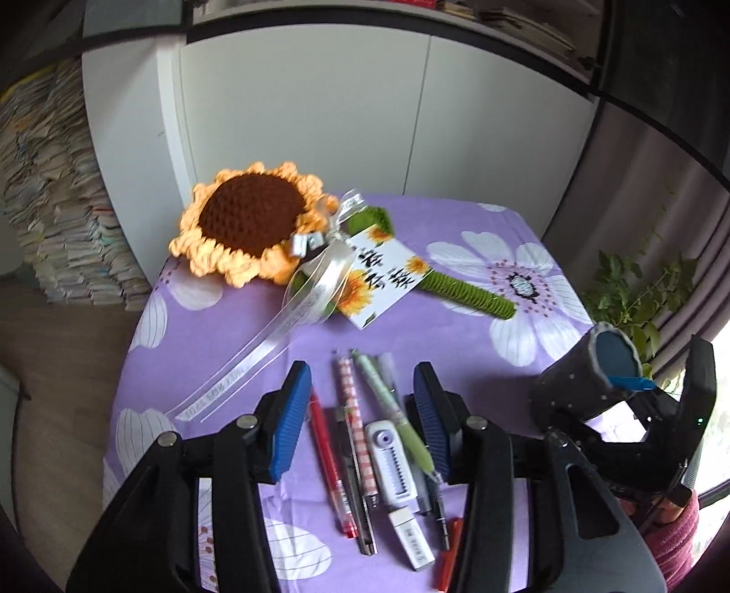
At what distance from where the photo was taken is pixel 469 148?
58.3cm

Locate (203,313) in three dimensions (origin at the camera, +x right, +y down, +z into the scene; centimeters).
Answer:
(-17.3, 1.6, 26.1)

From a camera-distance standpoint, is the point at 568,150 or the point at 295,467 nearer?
the point at 295,467

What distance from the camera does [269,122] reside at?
0.486 metres

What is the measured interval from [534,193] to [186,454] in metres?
0.921

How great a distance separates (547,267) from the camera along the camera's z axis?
0.371 m

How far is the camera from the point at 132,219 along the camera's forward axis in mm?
514

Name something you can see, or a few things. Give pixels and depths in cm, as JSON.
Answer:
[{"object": "sunflower-printed card", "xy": [382, 278], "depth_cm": 27.9}, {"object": "crocheted sunflower", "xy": [251, 219], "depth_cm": 26.8}, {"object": "pens", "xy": [359, 438], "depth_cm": 19.1}, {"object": "purple tablecloth", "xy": [254, 329], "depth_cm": 25.7}, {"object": "white ribbon", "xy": [315, 283], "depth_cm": 23.6}]

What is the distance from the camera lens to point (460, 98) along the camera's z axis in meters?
0.482

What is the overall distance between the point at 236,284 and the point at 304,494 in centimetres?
19.4

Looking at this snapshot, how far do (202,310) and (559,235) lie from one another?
1022mm

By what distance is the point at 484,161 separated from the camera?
613 mm

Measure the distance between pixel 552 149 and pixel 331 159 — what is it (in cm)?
61.3

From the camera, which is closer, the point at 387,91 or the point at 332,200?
the point at 332,200

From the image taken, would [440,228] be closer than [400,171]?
Yes

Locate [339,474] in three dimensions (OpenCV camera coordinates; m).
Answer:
(-0.020, 0.129, 0.175)

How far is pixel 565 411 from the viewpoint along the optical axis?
0.176 meters

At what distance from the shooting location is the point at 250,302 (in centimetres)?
27.8
